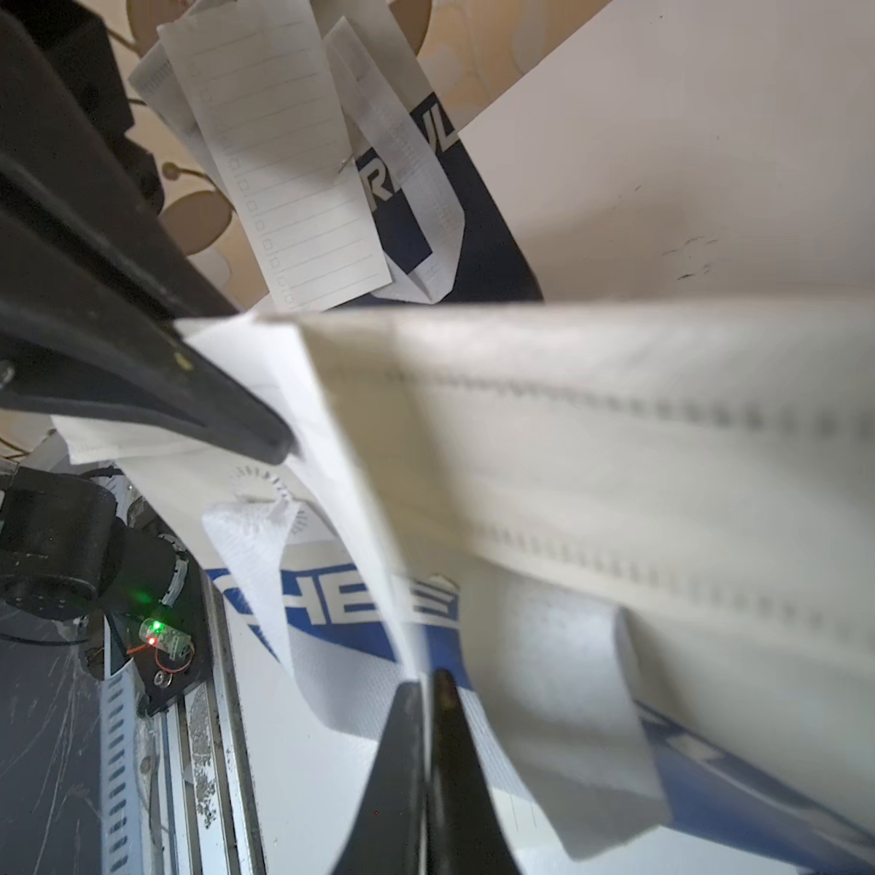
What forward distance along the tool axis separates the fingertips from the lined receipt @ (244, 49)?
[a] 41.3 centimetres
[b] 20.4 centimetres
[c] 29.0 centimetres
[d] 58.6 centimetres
b
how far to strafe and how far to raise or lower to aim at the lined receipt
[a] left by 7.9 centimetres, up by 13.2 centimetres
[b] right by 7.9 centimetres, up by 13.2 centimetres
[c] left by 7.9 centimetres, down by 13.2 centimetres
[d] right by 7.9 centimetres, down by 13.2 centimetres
a
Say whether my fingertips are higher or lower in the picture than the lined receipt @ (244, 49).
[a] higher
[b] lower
b
